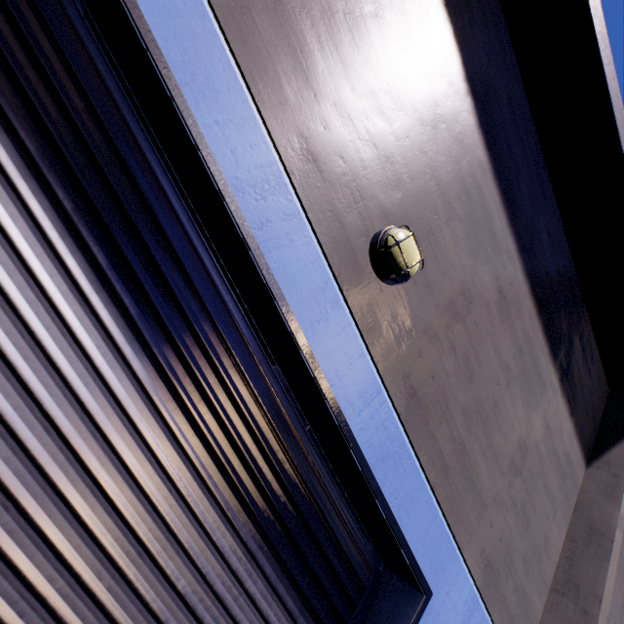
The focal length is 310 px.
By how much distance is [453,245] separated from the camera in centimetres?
321

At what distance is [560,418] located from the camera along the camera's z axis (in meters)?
4.40

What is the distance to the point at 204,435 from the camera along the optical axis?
6.41 ft

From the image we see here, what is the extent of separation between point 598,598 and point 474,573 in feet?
6.44

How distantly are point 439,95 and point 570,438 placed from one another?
4974 millimetres

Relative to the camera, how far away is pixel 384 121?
2.74m

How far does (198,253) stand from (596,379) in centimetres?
688

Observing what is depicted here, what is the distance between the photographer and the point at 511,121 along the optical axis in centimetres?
436

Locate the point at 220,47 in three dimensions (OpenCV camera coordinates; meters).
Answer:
(-0.55, -1.61, 1.89)

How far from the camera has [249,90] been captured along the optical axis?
199 centimetres

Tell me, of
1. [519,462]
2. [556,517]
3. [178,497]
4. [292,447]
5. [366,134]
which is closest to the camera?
[178,497]

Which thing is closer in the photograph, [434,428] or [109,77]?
[109,77]

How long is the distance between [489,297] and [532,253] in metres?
1.51

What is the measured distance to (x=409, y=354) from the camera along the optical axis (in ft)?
8.70

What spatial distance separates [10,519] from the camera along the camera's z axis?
143 cm

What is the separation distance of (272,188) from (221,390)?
1353 mm

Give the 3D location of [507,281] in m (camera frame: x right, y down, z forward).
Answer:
(2.41, -0.38, 3.84)

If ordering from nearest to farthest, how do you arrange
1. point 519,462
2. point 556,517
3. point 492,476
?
point 492,476
point 519,462
point 556,517

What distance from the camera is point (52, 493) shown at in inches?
60.0

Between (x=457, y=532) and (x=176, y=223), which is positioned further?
(x=457, y=532)

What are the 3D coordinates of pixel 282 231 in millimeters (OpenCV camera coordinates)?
(-193, -523, 2027)

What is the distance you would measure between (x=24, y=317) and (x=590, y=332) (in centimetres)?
753

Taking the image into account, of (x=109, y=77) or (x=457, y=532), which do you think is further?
(x=457, y=532)
